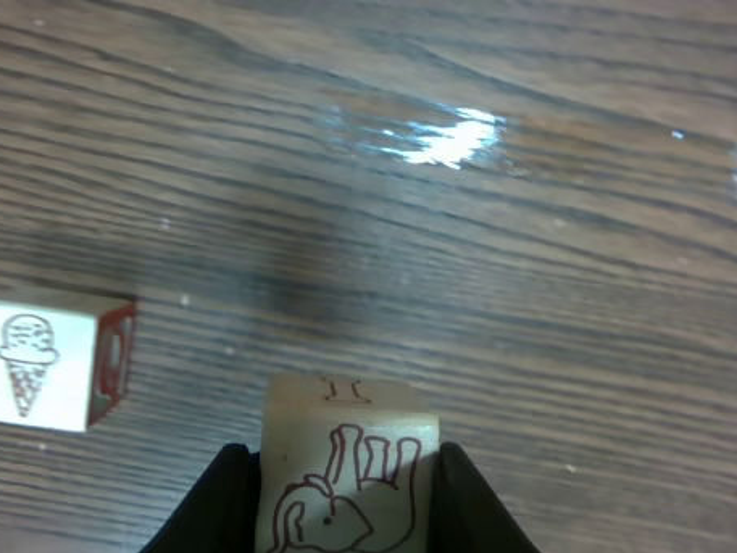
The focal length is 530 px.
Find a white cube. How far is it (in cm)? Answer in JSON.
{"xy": [47, 337], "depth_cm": 12.4}
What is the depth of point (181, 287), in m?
0.153
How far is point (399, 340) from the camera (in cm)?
15.7
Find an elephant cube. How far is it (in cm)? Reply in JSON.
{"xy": [349, 428], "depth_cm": 8.2}
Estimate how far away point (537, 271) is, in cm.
15.8
